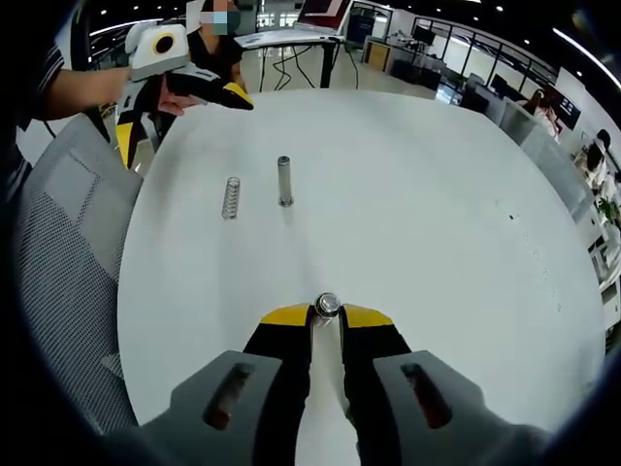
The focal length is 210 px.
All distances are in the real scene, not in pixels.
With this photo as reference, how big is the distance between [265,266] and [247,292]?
0.030m

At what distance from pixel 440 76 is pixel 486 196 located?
188.04 inches

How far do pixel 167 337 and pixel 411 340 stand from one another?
0.715ft

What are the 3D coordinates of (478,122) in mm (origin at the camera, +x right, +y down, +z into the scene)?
(706, -442, 621)

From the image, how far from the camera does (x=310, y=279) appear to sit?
179 millimetres

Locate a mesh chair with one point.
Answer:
[69, 253]

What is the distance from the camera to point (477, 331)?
14.9 centimetres

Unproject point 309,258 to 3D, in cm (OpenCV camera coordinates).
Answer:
(-0.9, 3.4, 19.2)

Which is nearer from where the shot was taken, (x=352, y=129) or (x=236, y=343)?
(x=236, y=343)

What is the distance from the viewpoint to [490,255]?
8.46 inches

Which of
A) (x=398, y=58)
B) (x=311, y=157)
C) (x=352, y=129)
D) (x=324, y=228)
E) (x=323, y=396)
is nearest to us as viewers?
(x=323, y=396)

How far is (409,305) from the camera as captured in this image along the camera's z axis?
170mm

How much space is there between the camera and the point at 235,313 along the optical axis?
151 millimetres

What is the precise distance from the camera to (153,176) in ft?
0.800

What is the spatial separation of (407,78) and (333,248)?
4814 mm

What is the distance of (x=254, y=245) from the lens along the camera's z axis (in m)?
0.194

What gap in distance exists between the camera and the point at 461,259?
0.207 m

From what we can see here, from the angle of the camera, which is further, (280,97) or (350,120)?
(280,97)
